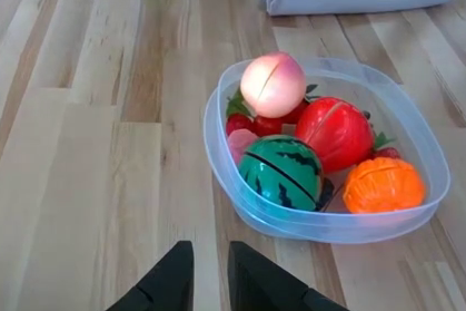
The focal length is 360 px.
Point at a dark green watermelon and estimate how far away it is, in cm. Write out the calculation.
Location: (281, 169)
Edges: (243, 157), (321, 183)
Size in pixels = sqrt((321 - 243)**2 + (183 - 157)**2) = 82 px
Physical size ~ 5.6 cm
Depth = focal length * physical size / size in pixels = 360 * 5.6 / 82 = 24.6 cm
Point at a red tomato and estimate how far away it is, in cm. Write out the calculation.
Location: (333, 128)
Edges: (311, 102), (359, 161)
Size in pixels = sqrt((359 - 311)**2 + (161 - 102)**2) = 76 px
Physical size ~ 5.6 cm
Depth = focal length * physical size / size in pixels = 360 * 5.6 / 76 = 26.5 cm
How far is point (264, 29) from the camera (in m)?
0.434
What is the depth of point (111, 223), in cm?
27.2
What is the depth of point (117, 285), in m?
0.246
